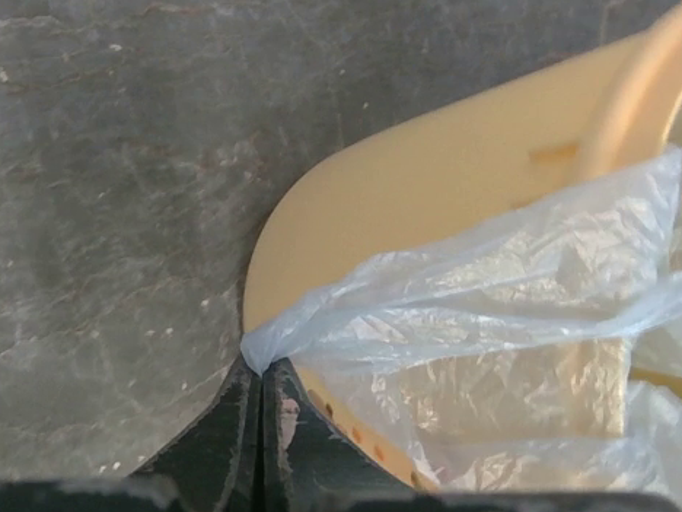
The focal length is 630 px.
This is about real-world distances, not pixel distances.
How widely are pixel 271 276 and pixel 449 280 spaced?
18.5 cm

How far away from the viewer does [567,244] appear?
15.4 cm

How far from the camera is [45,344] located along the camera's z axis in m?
0.303

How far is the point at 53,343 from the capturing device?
305 mm

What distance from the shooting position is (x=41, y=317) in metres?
0.302

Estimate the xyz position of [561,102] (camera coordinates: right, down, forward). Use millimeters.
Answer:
(69, -48, 210)

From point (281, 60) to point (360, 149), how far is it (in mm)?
99

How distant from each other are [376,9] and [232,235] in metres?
0.180

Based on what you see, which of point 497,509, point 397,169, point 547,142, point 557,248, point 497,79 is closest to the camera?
point 497,509

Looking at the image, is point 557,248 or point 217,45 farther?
point 217,45

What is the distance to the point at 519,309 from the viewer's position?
153 millimetres

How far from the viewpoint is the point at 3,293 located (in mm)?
292

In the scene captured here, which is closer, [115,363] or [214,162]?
[115,363]

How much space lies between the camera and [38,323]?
0.301 meters

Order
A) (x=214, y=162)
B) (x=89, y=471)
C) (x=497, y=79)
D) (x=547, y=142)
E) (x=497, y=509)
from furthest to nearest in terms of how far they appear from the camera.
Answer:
(x=497, y=79), (x=214, y=162), (x=89, y=471), (x=547, y=142), (x=497, y=509)

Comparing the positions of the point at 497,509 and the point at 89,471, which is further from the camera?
the point at 89,471

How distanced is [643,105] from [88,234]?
0.832 ft

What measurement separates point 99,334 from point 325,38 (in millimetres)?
225

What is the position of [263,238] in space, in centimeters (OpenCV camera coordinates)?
(-4.4, -0.9, 34.8)

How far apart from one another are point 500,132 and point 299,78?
0.190 meters

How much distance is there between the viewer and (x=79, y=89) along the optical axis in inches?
12.37

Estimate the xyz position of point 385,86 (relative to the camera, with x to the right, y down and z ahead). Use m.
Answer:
(0.027, -0.110, 0.423)

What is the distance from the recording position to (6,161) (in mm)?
294
